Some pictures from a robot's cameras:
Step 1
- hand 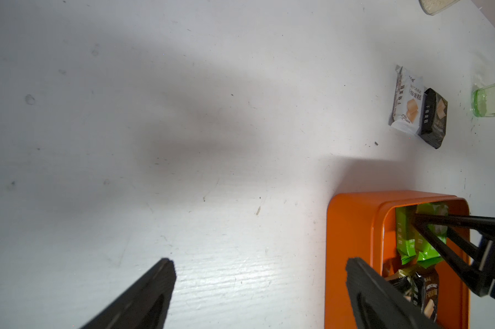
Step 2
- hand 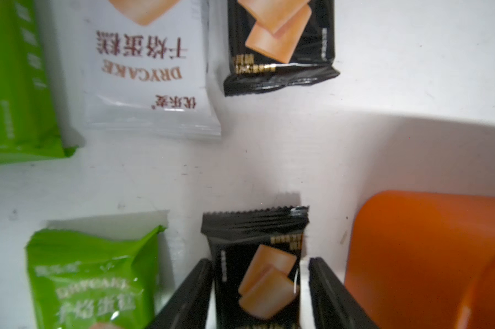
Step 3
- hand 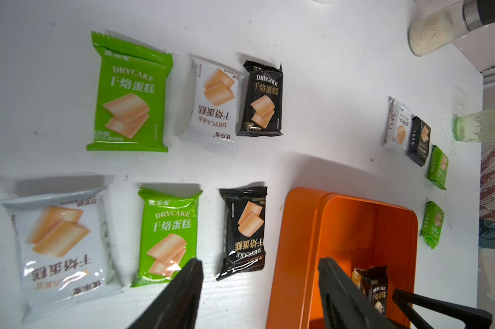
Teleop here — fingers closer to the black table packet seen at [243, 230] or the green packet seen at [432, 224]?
the black table packet
